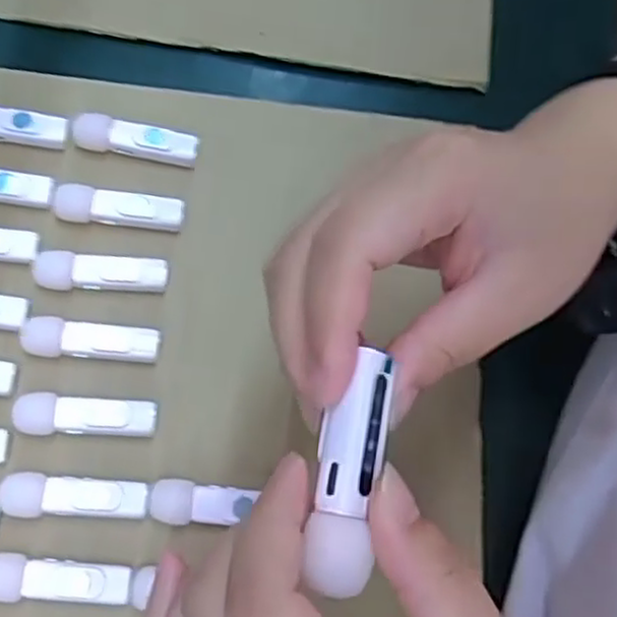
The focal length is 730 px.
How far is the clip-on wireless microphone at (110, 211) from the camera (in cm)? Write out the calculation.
Edge pixels: (52, 201), (184, 214)
Actual span parallel to the image plane ≈ 6.7 cm
Apparent span = √((184 - 52)² + (214 - 201)²) = 133 px
Distance = focal length × actual span / apparent span = 730 × 6.7 / 133 = 36.8 cm
